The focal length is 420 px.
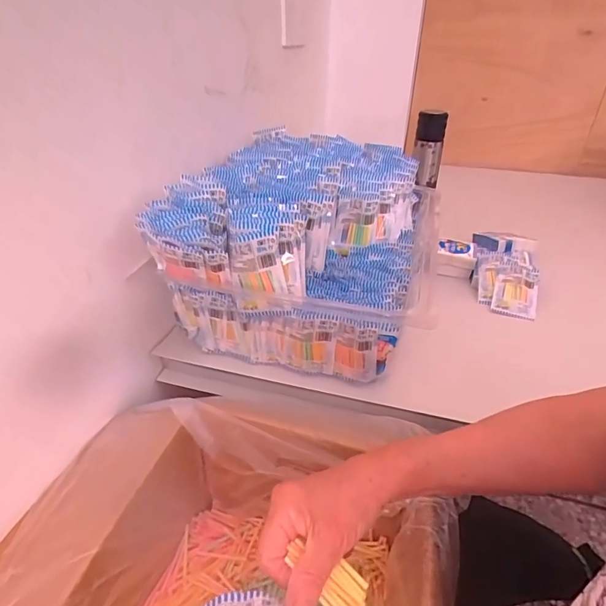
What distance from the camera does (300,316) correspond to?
1.555 ft

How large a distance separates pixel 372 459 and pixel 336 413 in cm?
22.7

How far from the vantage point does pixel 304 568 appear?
0.921 ft

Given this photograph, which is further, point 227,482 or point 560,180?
point 560,180

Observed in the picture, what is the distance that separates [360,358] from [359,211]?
21.1 cm

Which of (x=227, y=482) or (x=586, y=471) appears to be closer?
(x=586, y=471)

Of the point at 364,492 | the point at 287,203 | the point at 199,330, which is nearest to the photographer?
the point at 364,492

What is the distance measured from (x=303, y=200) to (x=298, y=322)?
147 mm

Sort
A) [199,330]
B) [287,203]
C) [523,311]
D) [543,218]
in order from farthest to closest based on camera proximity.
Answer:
[543,218] → [523,311] → [199,330] → [287,203]

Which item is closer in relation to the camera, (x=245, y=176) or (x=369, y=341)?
(x=369, y=341)

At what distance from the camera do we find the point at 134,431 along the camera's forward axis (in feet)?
1.483

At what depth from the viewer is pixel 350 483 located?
0.312 m

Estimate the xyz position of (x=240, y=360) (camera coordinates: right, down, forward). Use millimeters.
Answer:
(-83, 76, 551)

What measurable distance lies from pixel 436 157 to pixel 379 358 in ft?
2.079

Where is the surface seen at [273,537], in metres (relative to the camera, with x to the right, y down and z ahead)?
(-0.021, 0.169, 0.302)

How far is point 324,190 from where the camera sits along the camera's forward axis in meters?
0.576

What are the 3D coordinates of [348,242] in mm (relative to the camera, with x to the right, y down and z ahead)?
(65, -87, 602)

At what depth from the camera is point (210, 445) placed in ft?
1.441

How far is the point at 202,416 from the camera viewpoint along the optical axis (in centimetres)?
45.5

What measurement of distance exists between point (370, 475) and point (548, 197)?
4.519ft

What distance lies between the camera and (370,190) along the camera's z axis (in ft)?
1.958

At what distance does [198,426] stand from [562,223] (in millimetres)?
1314

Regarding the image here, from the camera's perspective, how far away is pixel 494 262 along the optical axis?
0.708m
